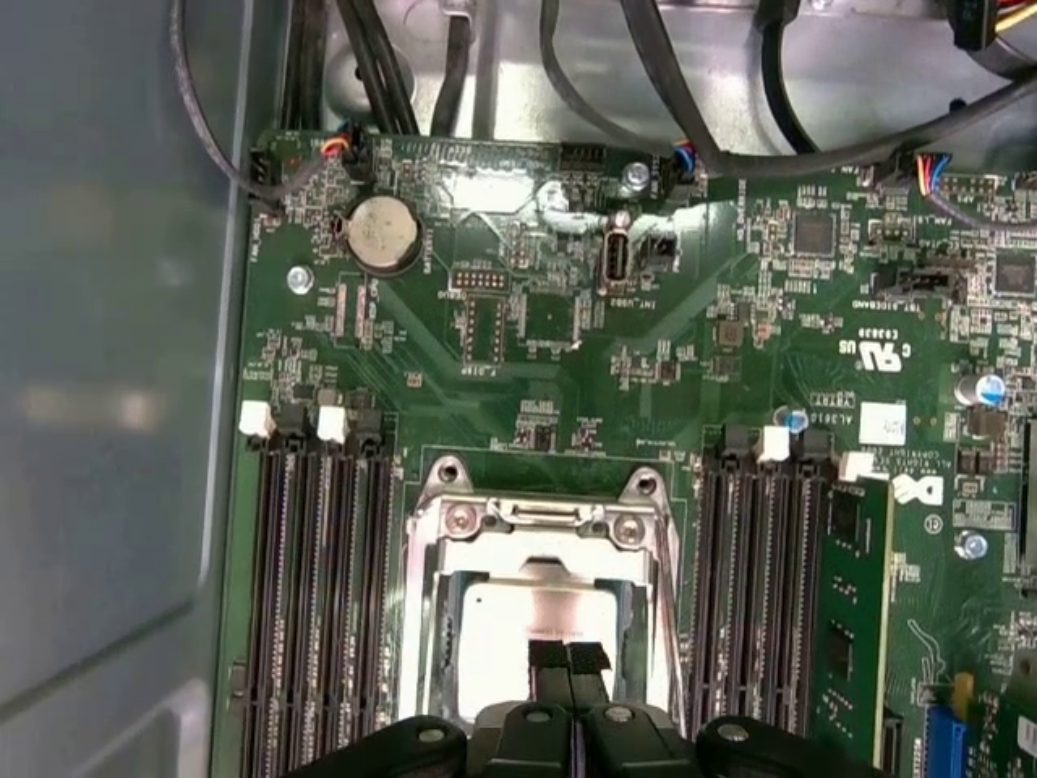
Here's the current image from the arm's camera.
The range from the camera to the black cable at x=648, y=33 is 12.8cm.
